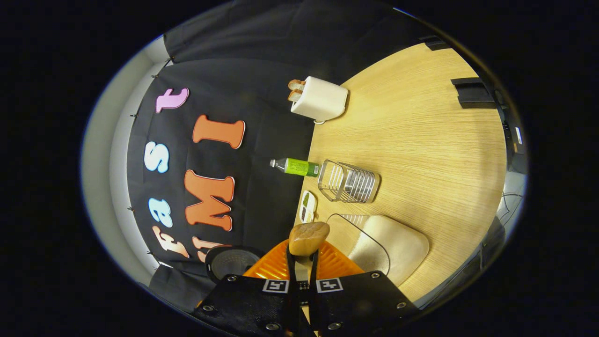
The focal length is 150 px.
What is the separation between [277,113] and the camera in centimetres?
72.4

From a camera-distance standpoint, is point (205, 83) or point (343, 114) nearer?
point (343, 114)

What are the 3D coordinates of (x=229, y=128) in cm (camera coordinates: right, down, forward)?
(-36.8, -25.5, 68.2)

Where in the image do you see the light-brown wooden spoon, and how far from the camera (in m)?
(308, 238), 0.105 m

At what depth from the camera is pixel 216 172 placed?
70.2 cm

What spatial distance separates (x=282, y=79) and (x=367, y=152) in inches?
26.75

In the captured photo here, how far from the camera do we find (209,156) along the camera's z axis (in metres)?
0.680

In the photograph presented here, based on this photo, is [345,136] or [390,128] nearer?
[390,128]

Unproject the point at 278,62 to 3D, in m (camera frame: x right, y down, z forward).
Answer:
(-0.126, -0.730, 0.646)

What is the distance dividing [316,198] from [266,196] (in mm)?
316

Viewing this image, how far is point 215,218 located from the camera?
0.738m

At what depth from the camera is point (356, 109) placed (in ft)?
1.344

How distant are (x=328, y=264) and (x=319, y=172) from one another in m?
0.467

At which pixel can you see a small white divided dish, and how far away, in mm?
(307, 207), 631 mm

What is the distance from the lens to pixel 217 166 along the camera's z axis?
69.9 cm

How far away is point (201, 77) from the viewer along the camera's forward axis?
0.570 m

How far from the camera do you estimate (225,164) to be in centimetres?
71.1

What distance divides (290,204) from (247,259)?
452mm

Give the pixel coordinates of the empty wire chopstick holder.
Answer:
(348, 181)

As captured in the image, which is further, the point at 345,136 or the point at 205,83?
the point at 205,83
